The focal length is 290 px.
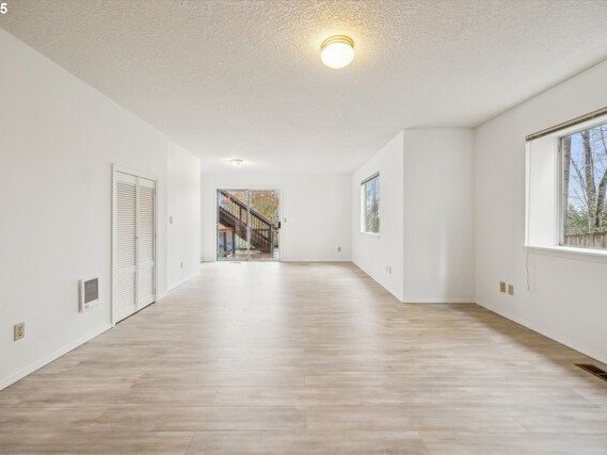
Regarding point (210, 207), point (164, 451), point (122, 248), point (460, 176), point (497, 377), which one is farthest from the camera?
point (210, 207)

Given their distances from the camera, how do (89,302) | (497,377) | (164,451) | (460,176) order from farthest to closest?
(460,176) > (89,302) > (497,377) > (164,451)

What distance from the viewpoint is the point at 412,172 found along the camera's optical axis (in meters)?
4.28

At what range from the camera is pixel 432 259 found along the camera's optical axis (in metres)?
4.30

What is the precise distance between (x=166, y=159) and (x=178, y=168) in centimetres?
58

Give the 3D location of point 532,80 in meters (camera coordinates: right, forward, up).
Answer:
(2.18, 2.83, 1.40)

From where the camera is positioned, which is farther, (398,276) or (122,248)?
(398,276)

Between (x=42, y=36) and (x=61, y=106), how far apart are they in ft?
1.91

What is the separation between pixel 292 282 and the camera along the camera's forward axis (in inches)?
222

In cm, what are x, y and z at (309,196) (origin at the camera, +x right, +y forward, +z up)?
(18, 858, 90)

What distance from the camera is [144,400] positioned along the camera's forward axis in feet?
6.33

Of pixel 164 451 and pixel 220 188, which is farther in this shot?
pixel 220 188

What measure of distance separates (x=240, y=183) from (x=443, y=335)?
22.4 feet

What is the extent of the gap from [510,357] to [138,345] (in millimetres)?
3387

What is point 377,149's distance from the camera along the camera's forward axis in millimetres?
5570

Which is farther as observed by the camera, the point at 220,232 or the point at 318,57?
the point at 220,232

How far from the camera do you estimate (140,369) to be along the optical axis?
7.70 ft

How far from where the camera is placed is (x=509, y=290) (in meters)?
3.64

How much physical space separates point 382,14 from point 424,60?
74 centimetres

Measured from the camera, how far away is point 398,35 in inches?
83.7

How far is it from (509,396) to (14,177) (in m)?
3.79

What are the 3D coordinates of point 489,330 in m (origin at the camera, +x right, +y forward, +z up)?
(2.00, 3.20, -1.11)

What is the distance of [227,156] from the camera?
6046 mm
